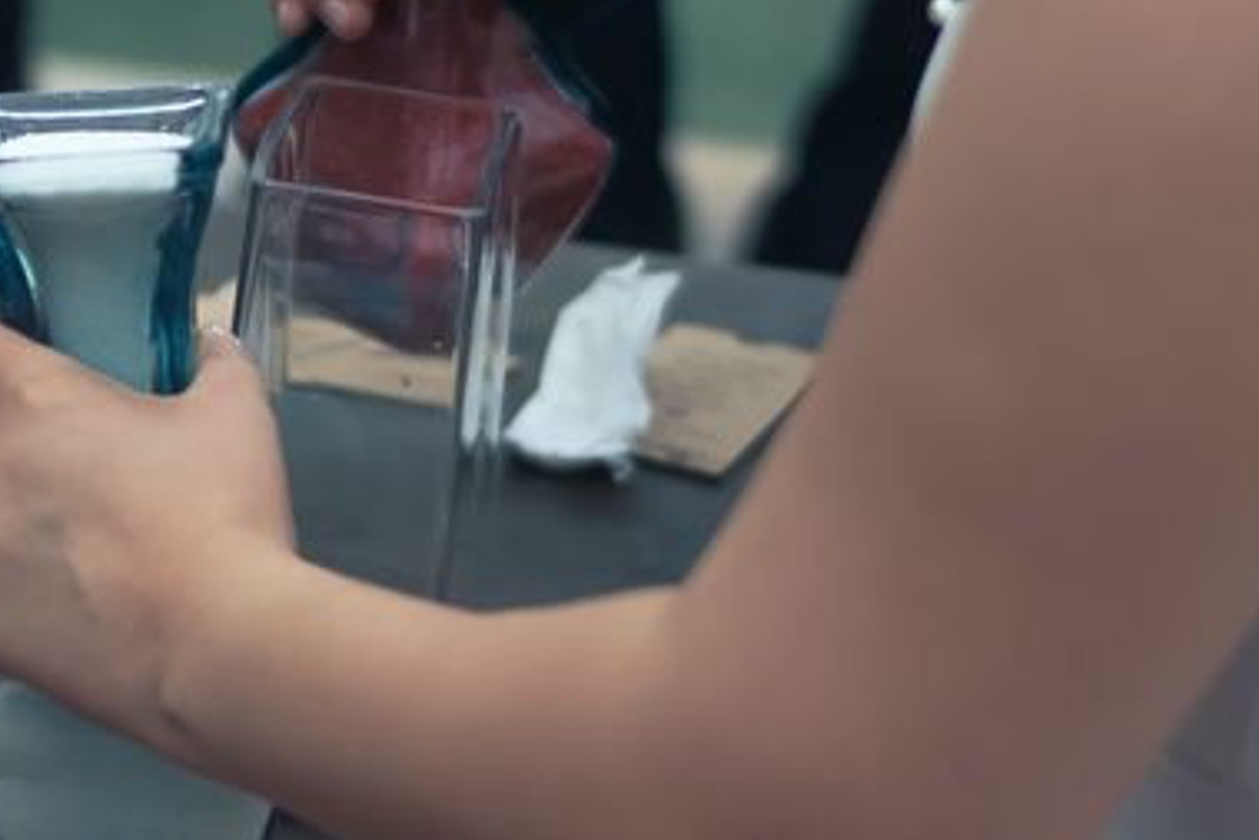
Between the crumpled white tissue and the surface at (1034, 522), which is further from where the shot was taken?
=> Farther: the crumpled white tissue
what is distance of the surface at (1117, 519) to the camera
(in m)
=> Around 0.785 meters.
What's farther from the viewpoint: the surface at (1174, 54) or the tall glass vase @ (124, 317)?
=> The tall glass vase @ (124, 317) is more distant.
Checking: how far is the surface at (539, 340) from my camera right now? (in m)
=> Maybe 1.229 meters.
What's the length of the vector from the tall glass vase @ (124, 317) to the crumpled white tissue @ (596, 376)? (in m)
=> Around 0.279 meters, point to point.
